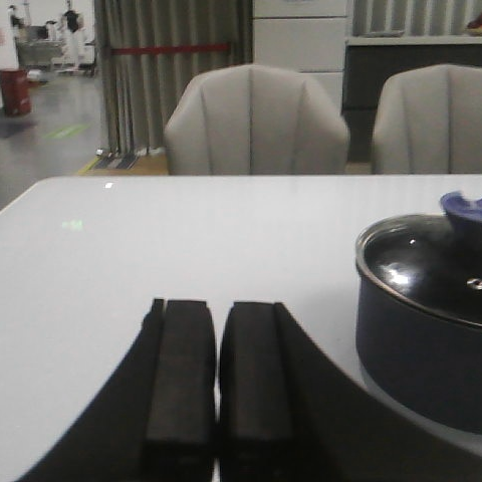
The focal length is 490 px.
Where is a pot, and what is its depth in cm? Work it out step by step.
Position in the image: (451, 315)
Endpoints: (450, 193), (450, 426)
Size in pixels = 426 - 193 = 233 px
Real size: about 16.1 cm
Depth = focal length * real size / size in pixels = 490 * 16.1 / 233 = 33.9 cm
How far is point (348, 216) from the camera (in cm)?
72.1
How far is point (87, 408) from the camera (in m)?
0.077
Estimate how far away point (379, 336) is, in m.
0.356
